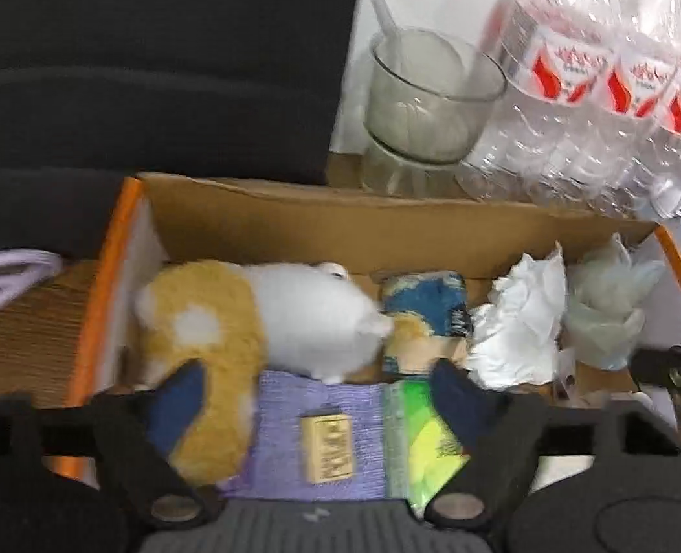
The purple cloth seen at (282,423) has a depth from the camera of 0.20 m.
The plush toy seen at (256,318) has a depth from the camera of 0.21 m.
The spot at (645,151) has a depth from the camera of 0.31 m.
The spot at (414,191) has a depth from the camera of 0.31 m.
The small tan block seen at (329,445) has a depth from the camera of 0.21 m.
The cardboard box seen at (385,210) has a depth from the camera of 0.25 m.
